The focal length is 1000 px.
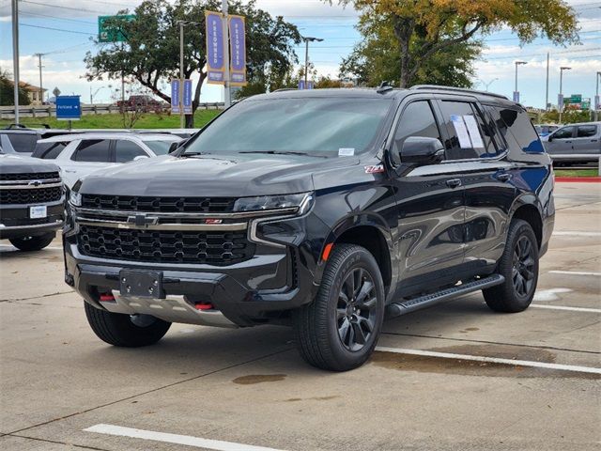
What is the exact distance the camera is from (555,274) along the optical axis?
37.0ft

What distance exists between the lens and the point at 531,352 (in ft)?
23.5

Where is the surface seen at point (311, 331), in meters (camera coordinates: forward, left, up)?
(6.31, -0.07, -0.66)

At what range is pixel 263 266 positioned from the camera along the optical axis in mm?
6094

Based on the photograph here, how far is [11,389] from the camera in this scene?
6.23 meters

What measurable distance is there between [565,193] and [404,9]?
24.0 meters

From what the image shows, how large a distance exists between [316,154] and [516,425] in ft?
8.36

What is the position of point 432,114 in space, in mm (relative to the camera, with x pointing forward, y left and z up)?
(7895, -1037, 875)

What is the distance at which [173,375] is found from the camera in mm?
6613

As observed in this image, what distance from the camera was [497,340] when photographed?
25.2 feet

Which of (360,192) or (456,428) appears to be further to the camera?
(360,192)

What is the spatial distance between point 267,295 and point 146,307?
0.83 metres

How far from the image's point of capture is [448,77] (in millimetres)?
64688

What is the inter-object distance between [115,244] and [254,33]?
6527cm

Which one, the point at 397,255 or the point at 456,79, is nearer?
the point at 397,255

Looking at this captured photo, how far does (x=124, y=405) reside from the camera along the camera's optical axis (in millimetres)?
5836

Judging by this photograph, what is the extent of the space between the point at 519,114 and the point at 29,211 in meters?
6.75

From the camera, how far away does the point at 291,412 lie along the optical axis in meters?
5.63

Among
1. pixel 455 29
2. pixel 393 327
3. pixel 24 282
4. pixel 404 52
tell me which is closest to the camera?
pixel 393 327

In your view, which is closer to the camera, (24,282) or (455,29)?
(24,282)

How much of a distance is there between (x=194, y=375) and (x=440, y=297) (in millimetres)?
2067

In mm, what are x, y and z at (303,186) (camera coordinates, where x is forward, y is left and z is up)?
(6266, -21, 243)

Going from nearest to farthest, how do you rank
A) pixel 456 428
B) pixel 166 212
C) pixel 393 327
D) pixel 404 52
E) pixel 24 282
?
pixel 456 428 < pixel 166 212 < pixel 393 327 < pixel 24 282 < pixel 404 52
